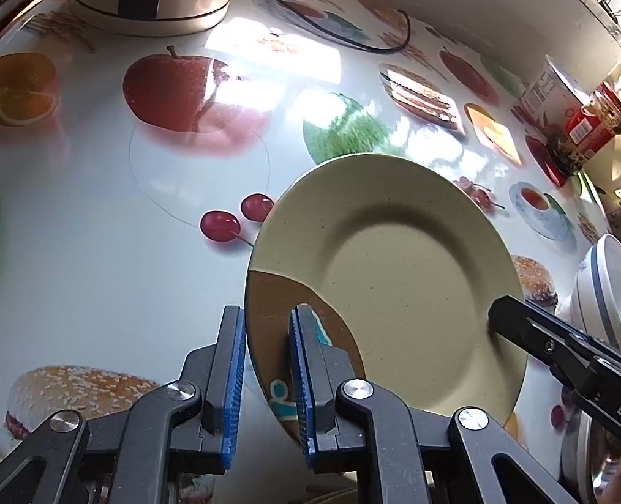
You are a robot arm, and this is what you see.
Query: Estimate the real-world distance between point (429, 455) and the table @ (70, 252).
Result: approx. 16.2 cm
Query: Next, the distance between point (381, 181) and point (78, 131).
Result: approx. 16.5 cm
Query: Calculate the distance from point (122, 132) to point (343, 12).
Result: approx. 31.6 cm
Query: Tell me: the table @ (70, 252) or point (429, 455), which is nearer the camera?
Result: point (429, 455)
